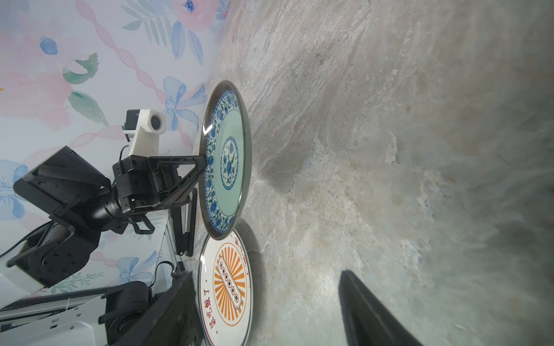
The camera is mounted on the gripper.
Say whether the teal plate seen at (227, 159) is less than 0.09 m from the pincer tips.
No
